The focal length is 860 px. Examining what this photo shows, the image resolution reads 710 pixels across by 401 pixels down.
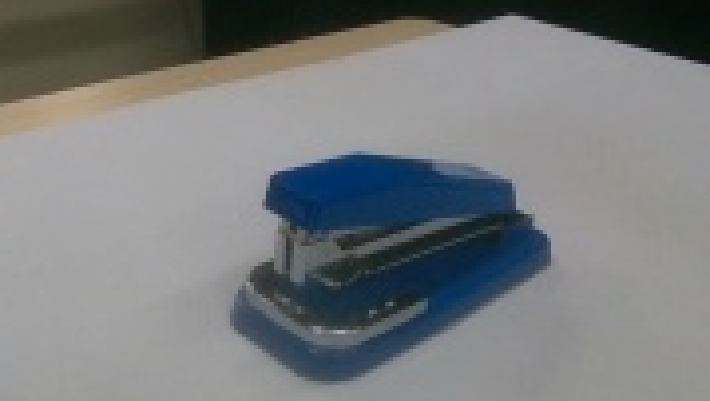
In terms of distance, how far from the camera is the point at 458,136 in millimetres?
487

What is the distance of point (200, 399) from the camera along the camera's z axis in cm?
26.6

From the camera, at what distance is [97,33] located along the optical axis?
1737mm

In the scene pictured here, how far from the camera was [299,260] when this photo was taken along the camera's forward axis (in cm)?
28.1

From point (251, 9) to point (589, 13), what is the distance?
2.261 ft

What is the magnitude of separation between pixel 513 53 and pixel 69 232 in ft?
1.246

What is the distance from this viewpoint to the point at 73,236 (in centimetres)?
35.4

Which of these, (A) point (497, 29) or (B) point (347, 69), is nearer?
(B) point (347, 69)

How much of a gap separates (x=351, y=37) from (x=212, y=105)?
258 mm

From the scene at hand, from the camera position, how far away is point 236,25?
5.296 ft

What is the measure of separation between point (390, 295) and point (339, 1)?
113.9 cm

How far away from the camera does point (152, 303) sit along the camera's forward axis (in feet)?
1.023

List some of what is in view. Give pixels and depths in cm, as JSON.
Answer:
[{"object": "stapler", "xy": [390, 256], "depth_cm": 30.5}]

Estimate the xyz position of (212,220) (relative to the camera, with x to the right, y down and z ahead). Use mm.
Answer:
(-63, 9, 376)

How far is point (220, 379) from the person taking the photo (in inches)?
10.88

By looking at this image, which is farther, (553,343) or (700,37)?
(700,37)

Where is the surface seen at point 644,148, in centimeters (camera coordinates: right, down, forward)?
(15.6, -2.7, 48.9)

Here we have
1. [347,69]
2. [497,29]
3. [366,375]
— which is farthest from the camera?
[497,29]
